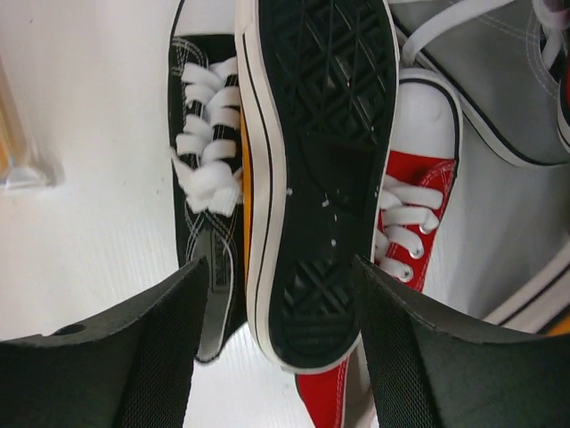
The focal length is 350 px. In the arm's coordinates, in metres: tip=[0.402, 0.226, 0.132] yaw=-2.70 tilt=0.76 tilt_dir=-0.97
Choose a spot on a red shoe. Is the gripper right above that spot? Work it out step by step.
Red shoe: at (428, 124)
Where the gripper would land: (285, 252)
Gap right in the image: about 0.078 m
Gap up in the image: about 0.067 m
Image right, in the arm's axes = (cos(yaw), sin(yaw)) = (cos(-2.70), sin(-2.70)) = (-0.904, -0.427)
Image up, in the arm's axes = (-sin(yaw), cos(yaw)) = (0.427, -0.904)
Move = gap right * image right + gap up * image up = 0.078 * (-0.904, -0.427) + 0.067 * (0.427, -0.904) = (-0.042, -0.094) m
New position = tip + move = (0.402, 0.226) + (-0.042, -0.094) = (0.360, 0.132) m
Distance to move = sqrt((-0.042)^2 + (-0.094)^2) = 0.103 m
Lined up (within 0.02 m)? 0.103 >= 0.02, so no
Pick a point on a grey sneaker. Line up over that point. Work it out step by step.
Grey sneaker: at (497, 48)
Where the gripper would land: (285, 252)
Gap right in the image: about 0.114 m
Gap up in the image: about 0.109 m
Image right, in the arm's axes = (cos(yaw), sin(yaw)) = (cos(-2.70), sin(-2.70)) = (-0.904, -0.427)
Image up, in the arm's axes = (-sin(yaw), cos(yaw)) = (0.427, -0.904)
Move = gap right * image right + gap up * image up = 0.114 * (-0.904, -0.427) + 0.109 * (0.427, -0.904) = (-0.057, -0.147) m
New position = tip + move = (0.402, 0.226) + (-0.057, -0.147) = (0.345, 0.079) m
Distance to move = sqrt((-0.057)^2 + (-0.147)^2) = 0.158 m
Lined up before moving (within 0.02 m)? 0.158 >= 0.02, so no
